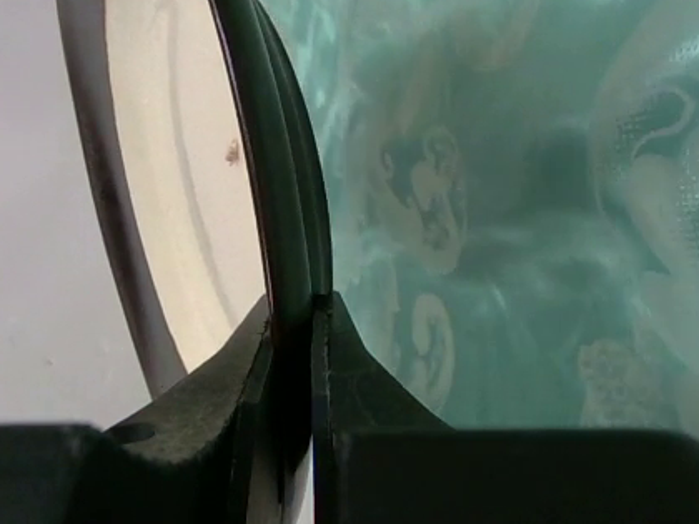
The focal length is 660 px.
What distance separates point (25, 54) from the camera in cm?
71.8

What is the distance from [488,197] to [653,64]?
9.7 centimetres

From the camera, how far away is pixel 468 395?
312 millimetres

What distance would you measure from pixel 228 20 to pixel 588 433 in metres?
0.11

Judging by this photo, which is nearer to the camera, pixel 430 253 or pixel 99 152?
pixel 99 152

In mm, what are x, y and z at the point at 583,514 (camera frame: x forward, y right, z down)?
(32, 11, 12)

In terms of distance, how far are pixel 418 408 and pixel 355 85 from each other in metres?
0.33

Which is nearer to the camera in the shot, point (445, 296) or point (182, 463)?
point (182, 463)

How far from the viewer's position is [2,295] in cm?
73.8

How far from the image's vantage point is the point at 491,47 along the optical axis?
0.27 m

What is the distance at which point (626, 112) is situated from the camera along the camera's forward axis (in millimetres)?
210

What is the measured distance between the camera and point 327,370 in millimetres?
97

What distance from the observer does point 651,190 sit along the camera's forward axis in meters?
0.20

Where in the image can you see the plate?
(182,148)

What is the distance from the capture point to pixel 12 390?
2.474 feet

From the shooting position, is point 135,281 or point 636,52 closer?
point 636,52

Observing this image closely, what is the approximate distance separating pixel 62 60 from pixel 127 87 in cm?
58.7

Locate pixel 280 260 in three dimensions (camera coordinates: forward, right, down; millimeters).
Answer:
(119, -13, 0)
